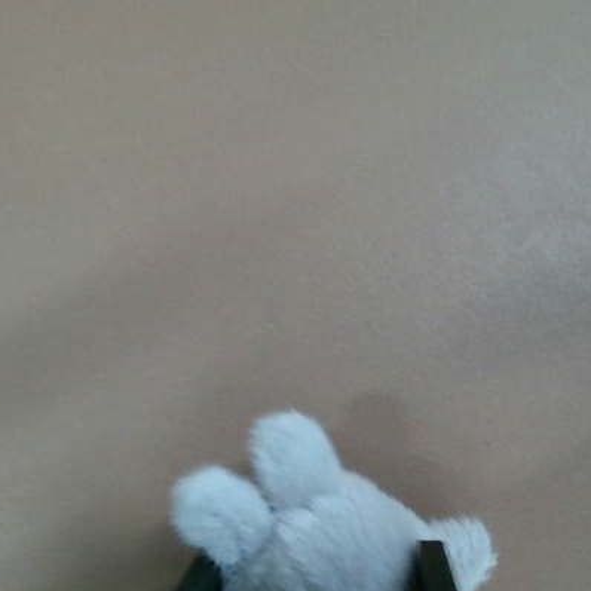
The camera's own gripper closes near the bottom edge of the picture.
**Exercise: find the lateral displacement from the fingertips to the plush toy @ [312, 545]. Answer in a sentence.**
The lateral move that lines the hand up with the plush toy @ [312, 545] is 0.002 m to the left.

